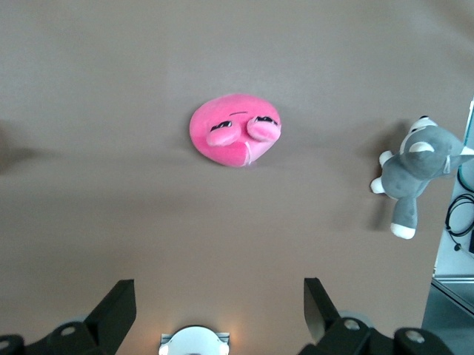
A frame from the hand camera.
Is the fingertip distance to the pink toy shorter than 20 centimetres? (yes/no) No.
